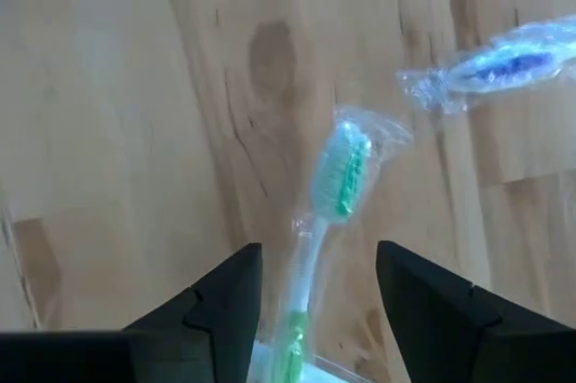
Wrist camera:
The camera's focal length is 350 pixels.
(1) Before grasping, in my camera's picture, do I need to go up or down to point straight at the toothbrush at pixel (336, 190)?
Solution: up
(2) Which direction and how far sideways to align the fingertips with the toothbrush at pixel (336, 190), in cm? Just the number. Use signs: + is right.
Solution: 0.5
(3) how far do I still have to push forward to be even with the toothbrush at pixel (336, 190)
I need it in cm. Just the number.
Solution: 1.8
